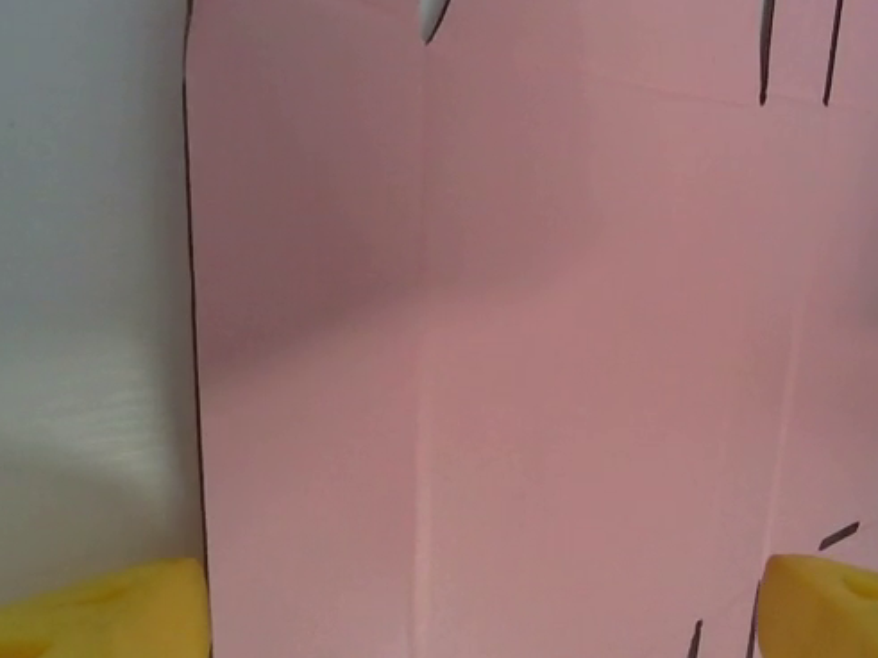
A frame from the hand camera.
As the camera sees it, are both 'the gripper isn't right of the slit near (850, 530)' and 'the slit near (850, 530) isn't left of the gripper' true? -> Yes.
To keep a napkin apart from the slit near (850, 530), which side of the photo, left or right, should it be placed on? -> Left.
